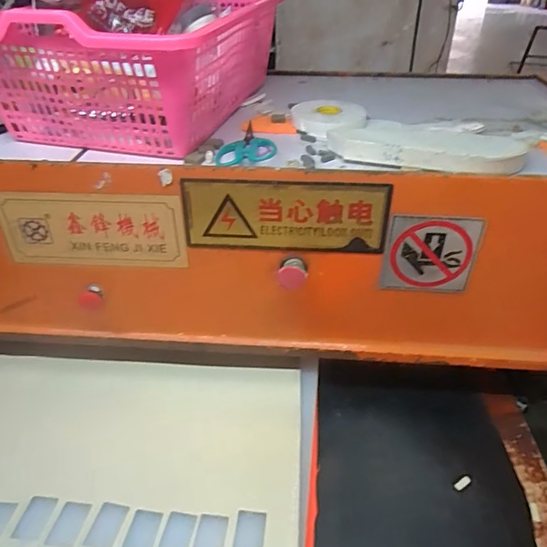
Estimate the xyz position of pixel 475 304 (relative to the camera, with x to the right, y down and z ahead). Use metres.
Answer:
(0.301, 0.044, 0.691)

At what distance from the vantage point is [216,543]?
588 millimetres

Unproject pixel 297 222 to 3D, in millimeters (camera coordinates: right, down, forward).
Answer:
(33, -72, 633)

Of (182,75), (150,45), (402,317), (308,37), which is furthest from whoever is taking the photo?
(308,37)

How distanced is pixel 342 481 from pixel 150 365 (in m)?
0.370

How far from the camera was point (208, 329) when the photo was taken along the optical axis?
2.498ft

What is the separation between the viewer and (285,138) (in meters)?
0.721

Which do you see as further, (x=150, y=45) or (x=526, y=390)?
(x=526, y=390)

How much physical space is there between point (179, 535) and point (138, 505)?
0.071 meters

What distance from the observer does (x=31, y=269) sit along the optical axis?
0.728 metres

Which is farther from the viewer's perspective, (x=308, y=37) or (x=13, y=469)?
(x=308, y=37)

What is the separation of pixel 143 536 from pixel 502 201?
619 millimetres

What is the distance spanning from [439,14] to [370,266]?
1.260m

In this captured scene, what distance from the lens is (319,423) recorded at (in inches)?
30.61

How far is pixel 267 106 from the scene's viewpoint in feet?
2.745

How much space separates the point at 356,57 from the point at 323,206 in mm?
1277

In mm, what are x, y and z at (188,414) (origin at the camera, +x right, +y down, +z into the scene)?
(-134, 220, 740)

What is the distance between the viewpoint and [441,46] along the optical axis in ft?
4.993

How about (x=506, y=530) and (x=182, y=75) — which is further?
(x=506, y=530)

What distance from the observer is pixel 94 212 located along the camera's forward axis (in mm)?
644

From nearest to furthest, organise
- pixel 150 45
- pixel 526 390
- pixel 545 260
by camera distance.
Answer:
pixel 150 45 → pixel 545 260 → pixel 526 390

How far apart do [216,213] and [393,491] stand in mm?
471

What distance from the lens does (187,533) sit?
1.966 feet
